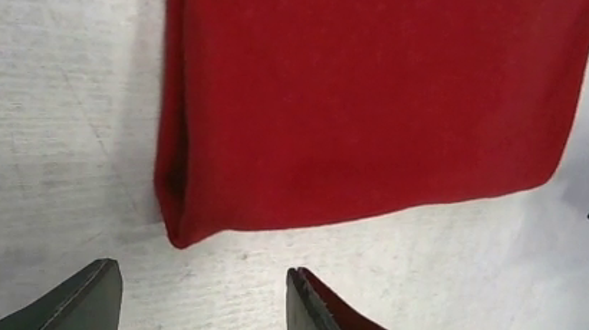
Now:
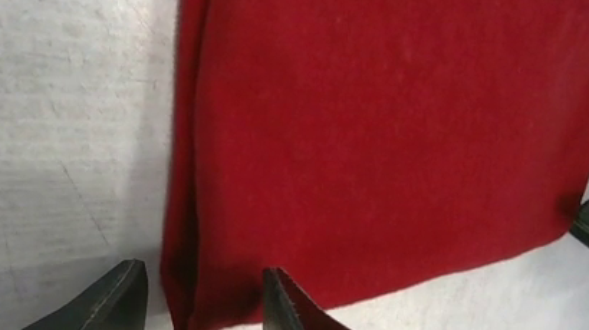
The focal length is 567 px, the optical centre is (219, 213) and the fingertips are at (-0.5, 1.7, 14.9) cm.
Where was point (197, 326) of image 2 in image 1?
[188, 228]
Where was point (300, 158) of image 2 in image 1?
[285, 78]
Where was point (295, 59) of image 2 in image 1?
out of view
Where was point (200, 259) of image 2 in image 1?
[190, 169]
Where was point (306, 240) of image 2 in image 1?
[292, 158]
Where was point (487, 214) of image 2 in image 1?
[469, 149]
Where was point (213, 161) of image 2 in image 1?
[201, 75]
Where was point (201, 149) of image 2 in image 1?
[191, 66]
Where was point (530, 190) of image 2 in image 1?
[512, 135]
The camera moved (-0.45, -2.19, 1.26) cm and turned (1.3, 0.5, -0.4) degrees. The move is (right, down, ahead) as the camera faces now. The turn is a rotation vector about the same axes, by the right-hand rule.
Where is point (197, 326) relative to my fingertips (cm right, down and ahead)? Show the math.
Same point in image 1: (188, 228)
Lens distortion: small
With the camera's turn undone = (188, 228) rotated by (-1.3, -0.5, 0.4) degrees = (183, 241)
Parallax in y = 241 - 326 = -85 px
Pixels from centre = 241 - 213 = 28 px
Depth = (focal length * move down - pixels from centre * move ahead) / parallax = (567 * (-2.19) - 28 * 1.26) / (-85) = (-1241.73 - 35.28) / (-85) = -1277.01 / (-85) = 15.0 cm
Right of the camera = (x - centre x) * depth / focal length = (197 - 219) * 15.0 / 567 = -0.6 cm
Down from the camera = (y - centre y) * depth / focal length = (326 - 213) * 15.0 / 567 = 3.0 cm
From the fingertips = (right, down, depth) - fingertips = (-0.6, 3.0, 15.0) - (-0.5, 1.7, 14.9) = (-0.1, 1.3, 0.1) cm
If I closed now, would that point be between the fingertips? yes
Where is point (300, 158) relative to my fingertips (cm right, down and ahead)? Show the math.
Same point in image 1: (285, 78)
Lens distortion: small
With the camera's turn undone = (285, 78) rotated by (-1.3, -0.5, 0.4) degrees = (281, 92)
Parallax in y = 92 - 158 = -66 px
Pixels from centre = 92 - 213 = -121 px
Depth = (focal length * move down - pixels from centre * move ahead) / parallax = (567 * (-2.19) - (-121) * 1.26) / (-66) = (-1241.73 - (-152.46)) / (-66) = -1089.27 / (-66) = 16.5 cm
Right of the camera = (x - centre x) * depth / focal length = (300 - 219) * 16.5 / 567 = 2.4 cm
Down from the camera = (y - centre y) * depth / focal length = (158 - 213) * 16.5 / 567 = -1.6 cm
From the fingertips = (right, down, depth) - fingertips = (2.4, -1.6, 16.5) - (-0.5, 1.7, 14.9) = (2.9, -3.3, 1.6) cm
If I closed now, would that point be between the fingertips? no
